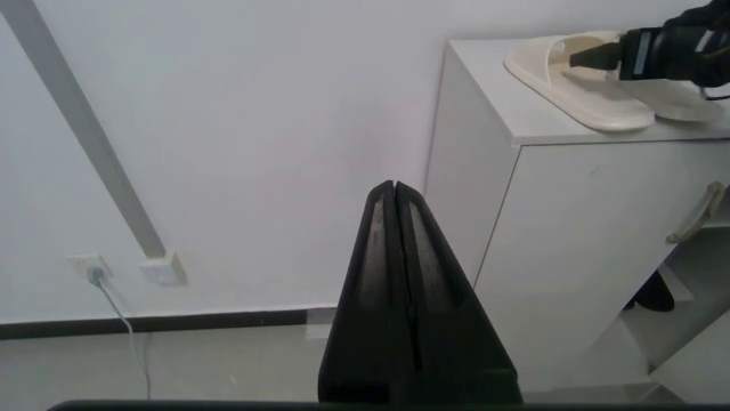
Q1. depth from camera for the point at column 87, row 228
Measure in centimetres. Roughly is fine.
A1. 63

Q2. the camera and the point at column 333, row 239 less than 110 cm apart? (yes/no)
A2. yes

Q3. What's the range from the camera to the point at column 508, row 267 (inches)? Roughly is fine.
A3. 15

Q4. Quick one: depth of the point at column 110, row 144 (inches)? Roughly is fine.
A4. 21

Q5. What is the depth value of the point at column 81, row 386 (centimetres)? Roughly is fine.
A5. 76

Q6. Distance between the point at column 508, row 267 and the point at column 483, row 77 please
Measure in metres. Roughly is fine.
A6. 0.20

